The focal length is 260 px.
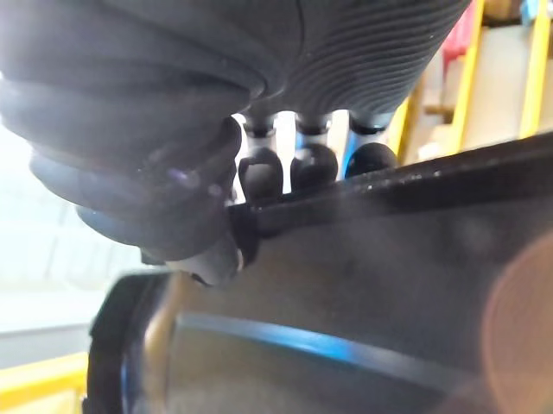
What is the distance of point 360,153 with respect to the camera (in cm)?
9.3

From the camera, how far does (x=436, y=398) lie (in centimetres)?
6.4

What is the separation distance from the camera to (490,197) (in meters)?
0.056

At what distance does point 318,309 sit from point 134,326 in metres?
0.102

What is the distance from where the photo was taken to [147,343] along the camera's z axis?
0.406 feet

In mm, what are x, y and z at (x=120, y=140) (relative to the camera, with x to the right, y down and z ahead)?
(-23, -12, 41)

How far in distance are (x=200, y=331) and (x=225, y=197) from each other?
6.3cm

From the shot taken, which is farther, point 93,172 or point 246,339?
point 246,339

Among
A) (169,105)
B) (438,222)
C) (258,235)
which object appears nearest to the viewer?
(169,105)

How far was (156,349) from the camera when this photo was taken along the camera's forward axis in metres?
0.120

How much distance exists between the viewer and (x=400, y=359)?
67mm

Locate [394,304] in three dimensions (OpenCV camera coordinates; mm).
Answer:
(32, 22, 66)

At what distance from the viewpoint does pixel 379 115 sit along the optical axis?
0.278ft

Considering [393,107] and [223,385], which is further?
[223,385]

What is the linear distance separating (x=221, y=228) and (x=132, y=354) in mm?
105

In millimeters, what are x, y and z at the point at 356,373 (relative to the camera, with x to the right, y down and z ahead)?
(24, 44, 73)

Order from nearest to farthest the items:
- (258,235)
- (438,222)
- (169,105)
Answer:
1. (169,105)
2. (438,222)
3. (258,235)

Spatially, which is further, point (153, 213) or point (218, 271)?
point (218, 271)

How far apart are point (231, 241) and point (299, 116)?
0.171ft

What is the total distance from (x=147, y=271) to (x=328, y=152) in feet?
0.346

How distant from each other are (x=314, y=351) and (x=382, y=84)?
3.05 inches

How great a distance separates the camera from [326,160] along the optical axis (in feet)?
0.319

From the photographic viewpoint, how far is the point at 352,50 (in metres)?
0.054
